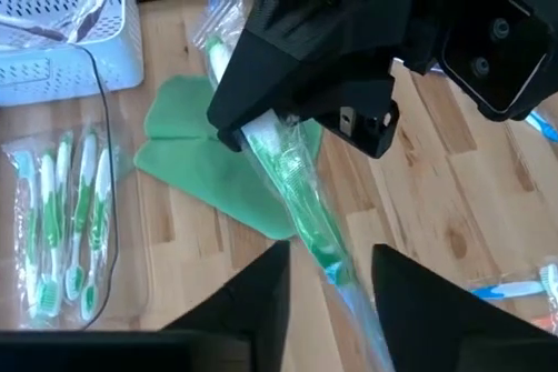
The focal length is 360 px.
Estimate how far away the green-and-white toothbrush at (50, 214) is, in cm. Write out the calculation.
Actual size ≈ 16.9 cm
Opposite edges: (50, 151), (50, 317)
Size in the image = 317 − 151 = 166 px
Distance from the camera = focal length × actual size ÷ size in the image = 360 × 16.9 ÷ 166 = 36.7 cm
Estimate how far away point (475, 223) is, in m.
0.389
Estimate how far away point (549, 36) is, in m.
0.125
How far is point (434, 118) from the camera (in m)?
0.431
